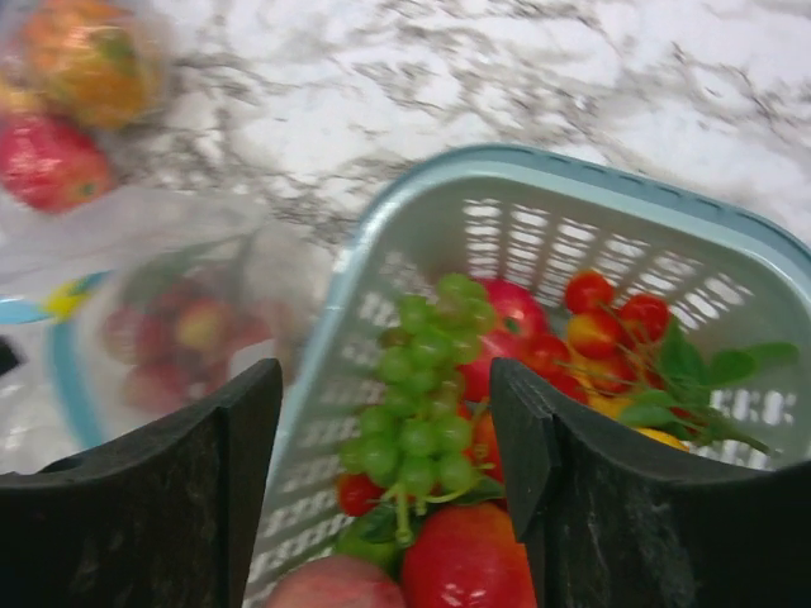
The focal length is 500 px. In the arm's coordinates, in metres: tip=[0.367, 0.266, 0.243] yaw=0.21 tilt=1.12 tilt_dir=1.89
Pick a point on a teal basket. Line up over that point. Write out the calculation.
Teal basket: at (527, 215)
Spot straight below the gripper: (438, 390)
Offset right in the image ~ 0.049 m
Offset up in the image ~ 0.076 m
Image right, in the arm's axes = (cos(yaw), sin(yaw)) = (cos(0.21), sin(0.21)) = (0.978, 0.208)
Image up, in the arm's axes = (-sin(yaw), cos(yaw)) = (-0.208, 0.978)
Move = offset right * image right + offset up * image up = 0.049 * (0.978, 0.208) + 0.076 * (-0.208, 0.978) = (0.032, 0.085) m
Target = tip + move = (0.367, 0.266) + (0.032, 0.085) = (0.399, 0.351) m
Length of the move = sqrt(0.032**2 + 0.085**2) = 0.091 m
Lined up before the move (within 0.02 m)? 0.091 >= 0.02, so no
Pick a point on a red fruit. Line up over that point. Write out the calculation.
Red fruit: at (55, 170)
Spot straight below the gripper: (438, 390)
Offset right in the image ~ -0.309 m
Offset up in the image ~ 0.180 m
Image right, in the arm's axes = (cos(yaw), sin(yaw)) = (cos(0.21), sin(0.21)) = (0.978, 0.208)
Image up, in the arm's axes = (-sin(yaw), cos(yaw)) = (-0.208, 0.978)
Move = offset right * image right + offset up * image up = -0.309 * (0.978, 0.208) + 0.180 * (-0.208, 0.978) = (-0.340, 0.112) m
Target = tip + move = (0.367, 0.266) + (-0.340, 0.112) = (0.027, 0.378) m
Length of the move = sqrt((-0.340)**2 + 0.112**2) = 0.358 m
Lined up before the move (within 0.02 m)? 0.358 >= 0.02, so no
